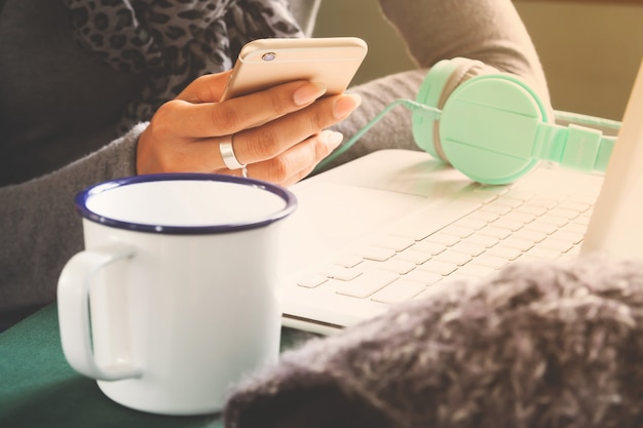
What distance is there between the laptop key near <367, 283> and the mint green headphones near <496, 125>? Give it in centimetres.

Estimated: 20.6 cm.

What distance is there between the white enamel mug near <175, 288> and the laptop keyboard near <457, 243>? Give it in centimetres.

Estimated: 20.7 cm.

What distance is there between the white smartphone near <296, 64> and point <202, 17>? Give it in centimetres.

Estimated: 30.1 cm.

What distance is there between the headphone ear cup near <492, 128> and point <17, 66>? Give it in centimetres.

Estimated: 38.4 cm.

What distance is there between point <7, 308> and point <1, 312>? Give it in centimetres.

Estimated: 0.7 cm.

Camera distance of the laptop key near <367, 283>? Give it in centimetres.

Around 51.7 cm.

